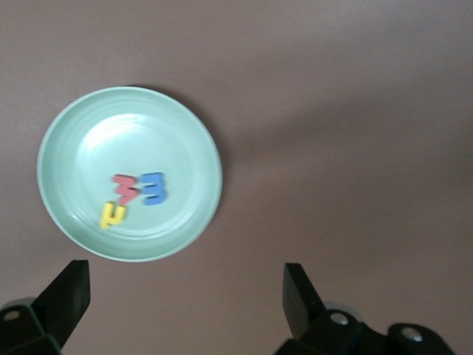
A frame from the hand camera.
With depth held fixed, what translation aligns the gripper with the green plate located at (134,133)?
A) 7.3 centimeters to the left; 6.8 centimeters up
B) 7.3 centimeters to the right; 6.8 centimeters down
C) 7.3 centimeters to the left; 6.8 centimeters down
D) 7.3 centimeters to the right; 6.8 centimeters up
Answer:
A) 7.3 centimeters to the left; 6.8 centimeters up
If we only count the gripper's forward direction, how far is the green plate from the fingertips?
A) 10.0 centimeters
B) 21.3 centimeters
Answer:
B) 21.3 centimeters
